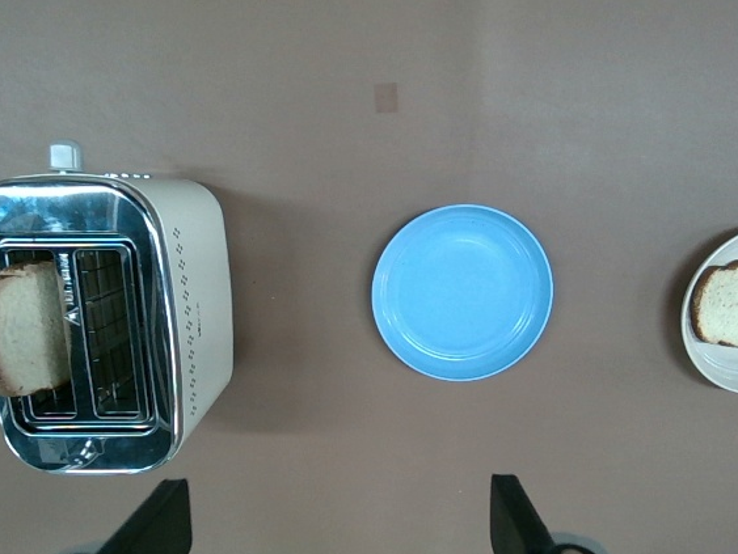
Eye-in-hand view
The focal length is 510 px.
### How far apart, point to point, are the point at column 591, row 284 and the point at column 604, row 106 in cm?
19.3

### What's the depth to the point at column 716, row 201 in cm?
55.6

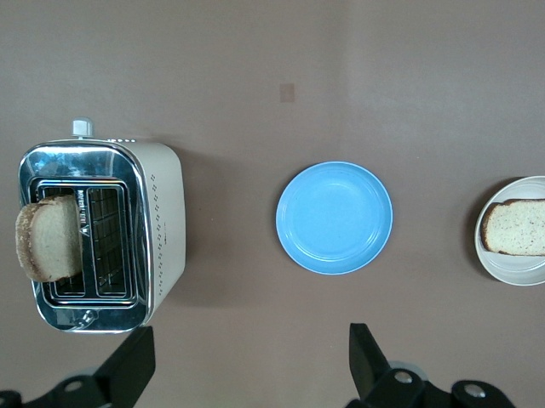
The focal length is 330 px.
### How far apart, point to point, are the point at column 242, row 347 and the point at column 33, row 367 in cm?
40.8

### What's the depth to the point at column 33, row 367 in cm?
63.6

